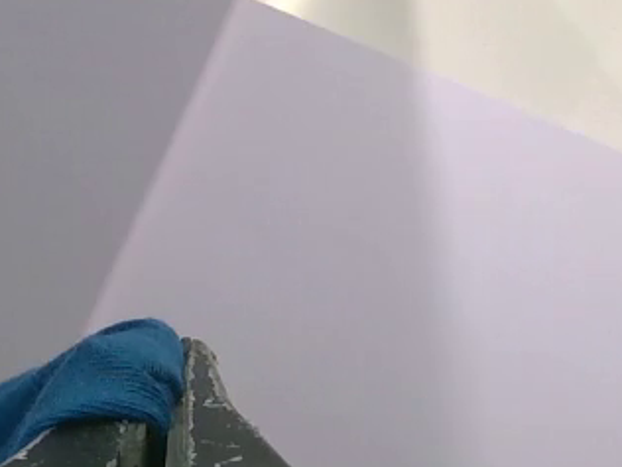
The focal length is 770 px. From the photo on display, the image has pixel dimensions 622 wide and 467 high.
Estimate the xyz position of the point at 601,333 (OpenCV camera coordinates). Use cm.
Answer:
(29.8, 10.5, 84.3)

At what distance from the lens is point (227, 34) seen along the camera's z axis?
2.902ft

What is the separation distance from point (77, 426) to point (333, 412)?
0.825m

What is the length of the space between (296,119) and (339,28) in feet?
0.364

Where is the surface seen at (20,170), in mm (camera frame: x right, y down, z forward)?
(-301, -66, 771)

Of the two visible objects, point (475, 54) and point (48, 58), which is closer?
point (48, 58)

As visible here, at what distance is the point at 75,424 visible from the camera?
0.093 meters

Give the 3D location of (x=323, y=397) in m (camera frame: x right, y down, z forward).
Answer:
(0.013, 0.190, 0.899)

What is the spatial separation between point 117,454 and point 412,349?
815mm

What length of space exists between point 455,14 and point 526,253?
0.883 ft

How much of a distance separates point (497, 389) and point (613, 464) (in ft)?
0.435

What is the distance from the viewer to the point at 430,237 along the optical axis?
2.909 ft

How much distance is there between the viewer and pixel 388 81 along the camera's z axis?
0.898 m

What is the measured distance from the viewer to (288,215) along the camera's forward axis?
908 millimetres

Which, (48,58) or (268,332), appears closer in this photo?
(48,58)

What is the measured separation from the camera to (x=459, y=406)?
34.01 inches

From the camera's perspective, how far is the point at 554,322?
33.59 inches

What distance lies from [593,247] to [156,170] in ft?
1.539

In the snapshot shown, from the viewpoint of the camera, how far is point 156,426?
0.311 feet

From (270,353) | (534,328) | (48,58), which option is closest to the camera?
(48,58)

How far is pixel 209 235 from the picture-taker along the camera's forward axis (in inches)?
36.06

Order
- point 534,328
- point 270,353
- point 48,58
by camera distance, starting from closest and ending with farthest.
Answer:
point 48,58
point 534,328
point 270,353

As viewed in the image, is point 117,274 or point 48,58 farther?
point 117,274
